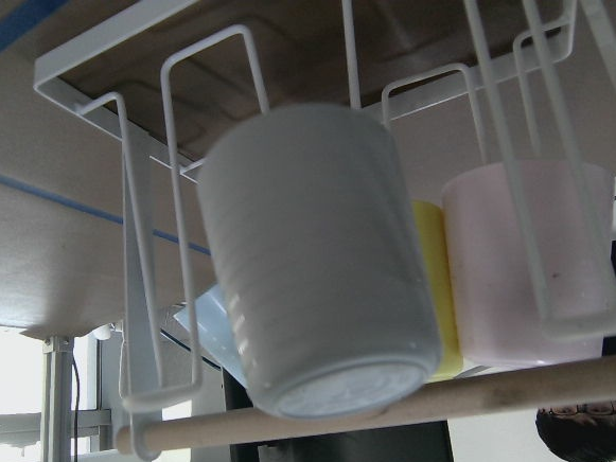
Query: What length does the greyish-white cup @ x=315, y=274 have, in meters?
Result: Around 0.091 m
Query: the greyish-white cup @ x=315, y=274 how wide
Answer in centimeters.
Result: Around 5.7 cm
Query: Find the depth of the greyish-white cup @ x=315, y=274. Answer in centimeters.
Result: Around 11.8 cm
